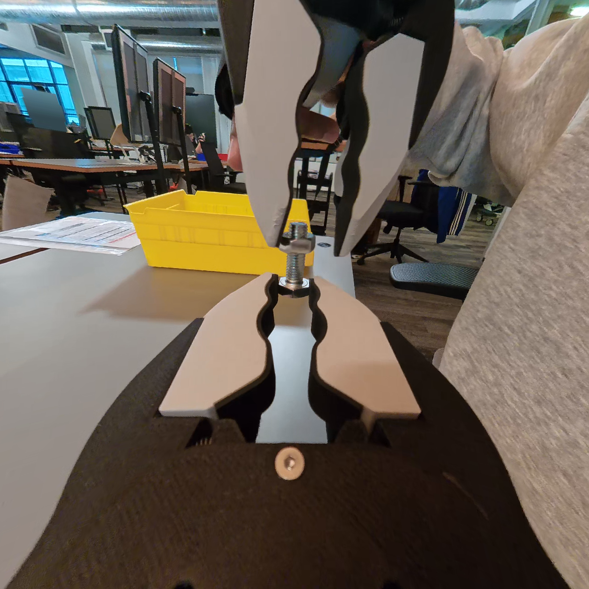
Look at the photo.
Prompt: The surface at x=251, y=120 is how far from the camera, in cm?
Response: 9.6 centimetres

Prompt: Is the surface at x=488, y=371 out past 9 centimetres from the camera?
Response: yes

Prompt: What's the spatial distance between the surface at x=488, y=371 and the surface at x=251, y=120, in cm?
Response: 21.6 centimetres

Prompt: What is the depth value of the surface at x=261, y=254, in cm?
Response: 40.6 centimetres

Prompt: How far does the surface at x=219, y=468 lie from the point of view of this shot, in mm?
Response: 49 millimetres

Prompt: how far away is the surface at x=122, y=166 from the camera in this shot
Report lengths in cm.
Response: 200.6 centimetres

